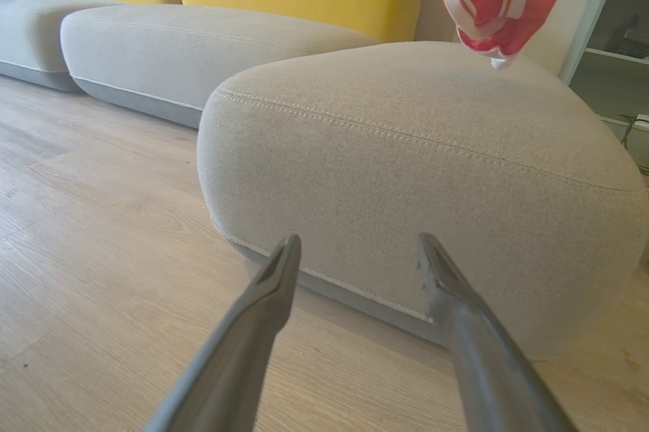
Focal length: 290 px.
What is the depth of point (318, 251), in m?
0.395
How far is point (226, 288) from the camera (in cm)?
52.5
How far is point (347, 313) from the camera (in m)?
0.510
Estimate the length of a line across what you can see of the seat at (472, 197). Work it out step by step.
Actual span ≈ 51.6 cm
Edge pixels: (219, 86), (634, 268)
Apparent span = sqrt((634 - 219)^2 + (268 - 86)^2) = 453 px
